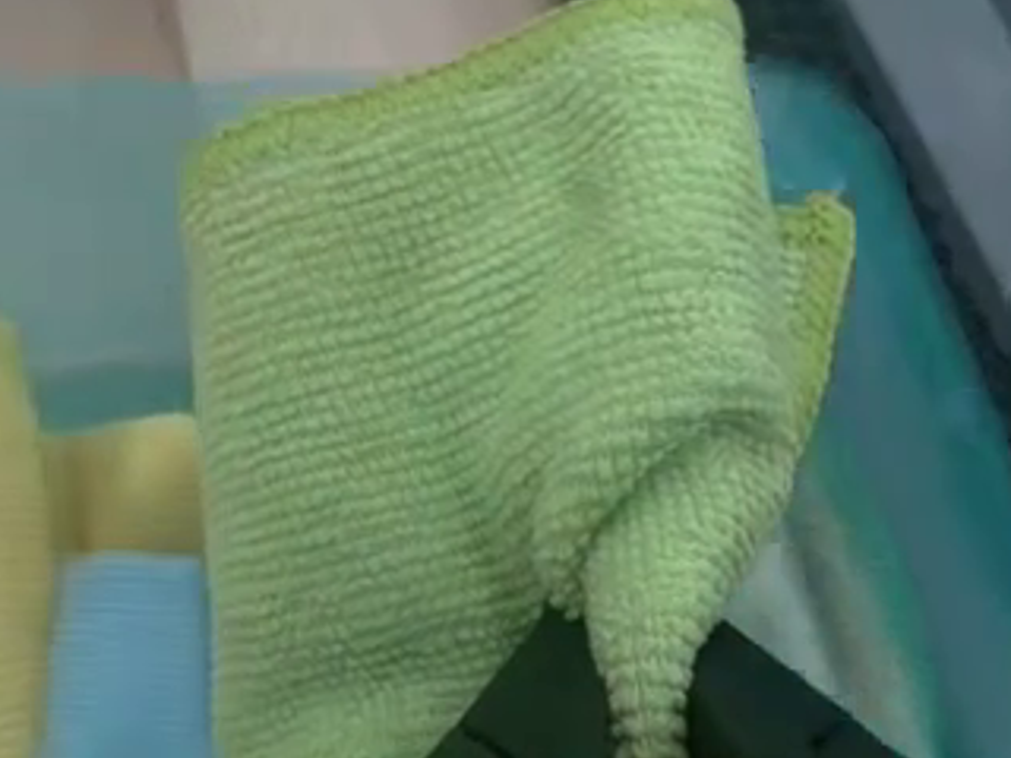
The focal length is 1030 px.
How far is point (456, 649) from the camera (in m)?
0.107
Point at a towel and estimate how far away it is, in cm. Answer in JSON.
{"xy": [513, 285], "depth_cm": 10.9}
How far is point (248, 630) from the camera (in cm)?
11.2
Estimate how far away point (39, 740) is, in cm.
12.9
